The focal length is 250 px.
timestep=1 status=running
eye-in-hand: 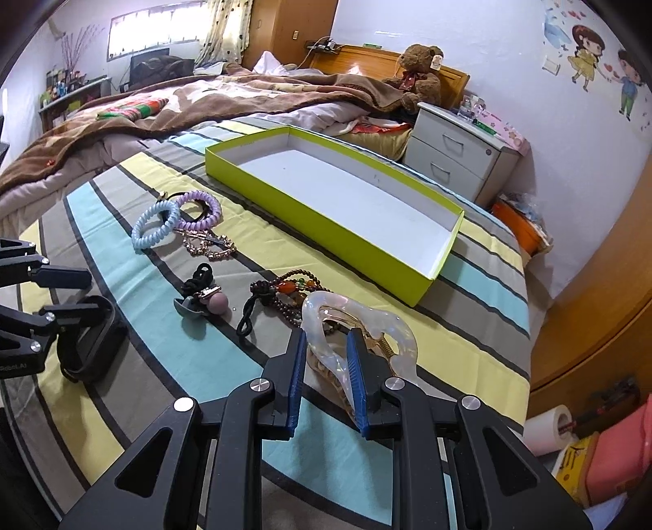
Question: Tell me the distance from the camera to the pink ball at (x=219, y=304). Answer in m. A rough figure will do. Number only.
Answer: 0.15

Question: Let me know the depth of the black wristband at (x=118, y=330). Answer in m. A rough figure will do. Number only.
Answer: 0.12

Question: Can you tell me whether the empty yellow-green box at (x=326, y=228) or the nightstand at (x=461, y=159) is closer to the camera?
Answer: empty yellow-green box

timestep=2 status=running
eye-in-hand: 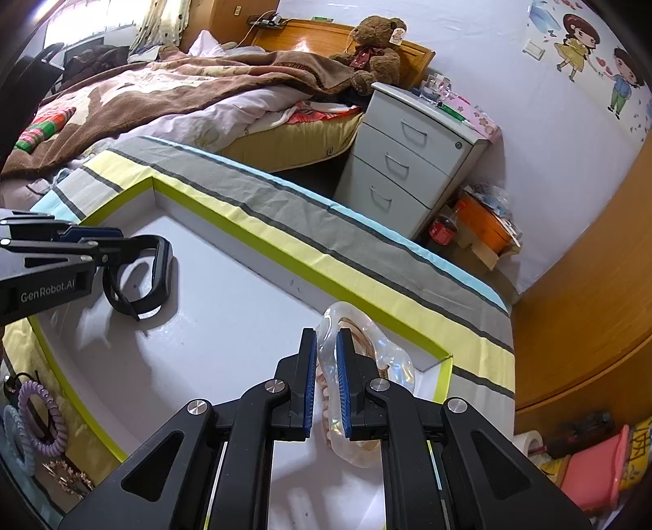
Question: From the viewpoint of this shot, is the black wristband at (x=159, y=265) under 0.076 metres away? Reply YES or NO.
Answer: NO.

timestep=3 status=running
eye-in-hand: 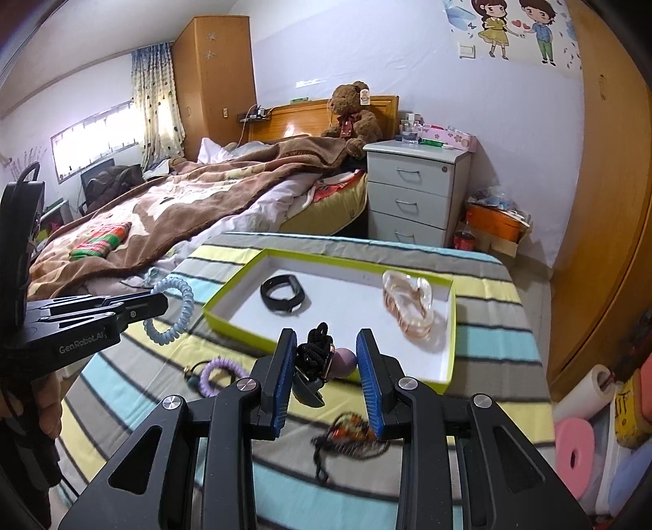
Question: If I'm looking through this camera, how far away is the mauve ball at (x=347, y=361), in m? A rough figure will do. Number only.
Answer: 0.12

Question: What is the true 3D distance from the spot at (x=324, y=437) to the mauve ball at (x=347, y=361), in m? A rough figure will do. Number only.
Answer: 0.11

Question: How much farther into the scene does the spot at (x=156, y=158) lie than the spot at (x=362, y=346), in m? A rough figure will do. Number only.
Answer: 1.93

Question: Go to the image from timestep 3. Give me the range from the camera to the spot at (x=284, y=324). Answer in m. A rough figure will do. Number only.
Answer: 0.29

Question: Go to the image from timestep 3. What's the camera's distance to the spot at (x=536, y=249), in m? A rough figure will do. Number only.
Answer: 1.02

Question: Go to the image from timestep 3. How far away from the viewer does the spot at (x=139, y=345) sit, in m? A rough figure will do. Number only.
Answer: 0.27

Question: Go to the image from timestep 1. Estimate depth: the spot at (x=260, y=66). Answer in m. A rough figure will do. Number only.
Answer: 1.49

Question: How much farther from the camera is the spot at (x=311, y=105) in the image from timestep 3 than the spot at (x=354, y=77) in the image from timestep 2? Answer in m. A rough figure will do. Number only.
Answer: 0.76

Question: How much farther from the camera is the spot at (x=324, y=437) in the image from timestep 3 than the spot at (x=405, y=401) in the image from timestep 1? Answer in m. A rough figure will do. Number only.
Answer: 0.12

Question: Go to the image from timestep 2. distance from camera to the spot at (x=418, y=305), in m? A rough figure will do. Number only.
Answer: 0.21

